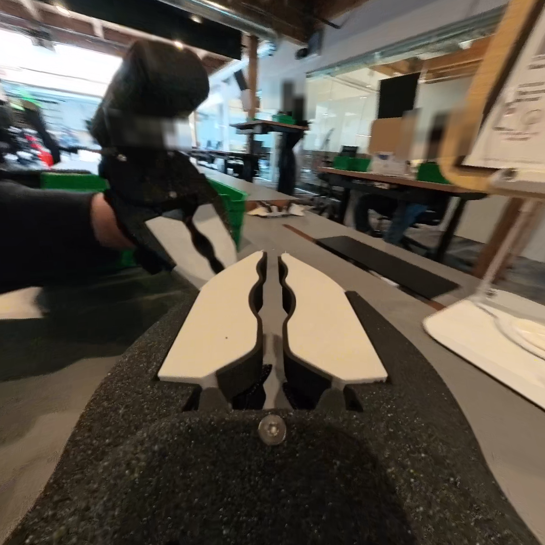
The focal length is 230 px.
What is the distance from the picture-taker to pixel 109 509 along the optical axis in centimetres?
3.8

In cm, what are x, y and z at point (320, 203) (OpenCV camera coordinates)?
(92.6, -132.2, 437.4)

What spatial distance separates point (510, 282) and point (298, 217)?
94.70 inches

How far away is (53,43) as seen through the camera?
176.18 inches

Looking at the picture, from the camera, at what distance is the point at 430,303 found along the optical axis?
12.49 inches

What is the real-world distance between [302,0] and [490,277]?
6146 millimetres

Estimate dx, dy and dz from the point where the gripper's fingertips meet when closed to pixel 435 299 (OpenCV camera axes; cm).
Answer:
(23.4, 4.8, 18.5)

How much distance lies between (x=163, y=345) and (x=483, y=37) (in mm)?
4995

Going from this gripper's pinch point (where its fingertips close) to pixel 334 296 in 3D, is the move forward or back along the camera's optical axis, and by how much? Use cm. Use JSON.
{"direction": "back", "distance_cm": 5.1}

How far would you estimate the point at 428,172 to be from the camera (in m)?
1.480

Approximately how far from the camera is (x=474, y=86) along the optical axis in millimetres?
257

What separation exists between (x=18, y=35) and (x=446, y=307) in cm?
774.8

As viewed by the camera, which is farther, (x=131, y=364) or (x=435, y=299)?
(x=435, y=299)

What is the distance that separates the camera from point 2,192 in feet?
0.614

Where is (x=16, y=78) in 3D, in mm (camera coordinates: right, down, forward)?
(-4807, -3645, 4290)

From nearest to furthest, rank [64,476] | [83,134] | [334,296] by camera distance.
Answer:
[64,476], [334,296], [83,134]

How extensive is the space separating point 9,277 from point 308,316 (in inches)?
10.58

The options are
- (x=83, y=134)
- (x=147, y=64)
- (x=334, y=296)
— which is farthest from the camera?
(x=83, y=134)

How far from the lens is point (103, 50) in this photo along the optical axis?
4.784 m

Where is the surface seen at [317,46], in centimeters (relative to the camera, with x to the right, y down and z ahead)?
(88.2, -446.6, 451.1)

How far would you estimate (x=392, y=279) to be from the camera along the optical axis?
369 millimetres

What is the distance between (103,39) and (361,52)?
518.4 cm

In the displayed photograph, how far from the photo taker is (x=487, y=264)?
1.899 m

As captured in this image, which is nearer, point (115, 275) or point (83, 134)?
point (115, 275)

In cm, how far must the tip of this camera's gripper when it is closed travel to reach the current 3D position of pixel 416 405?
10.3

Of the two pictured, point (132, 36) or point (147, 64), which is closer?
point (147, 64)

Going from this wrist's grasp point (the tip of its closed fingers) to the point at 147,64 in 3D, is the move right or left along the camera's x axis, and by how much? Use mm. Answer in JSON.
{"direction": "left", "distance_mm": 64}
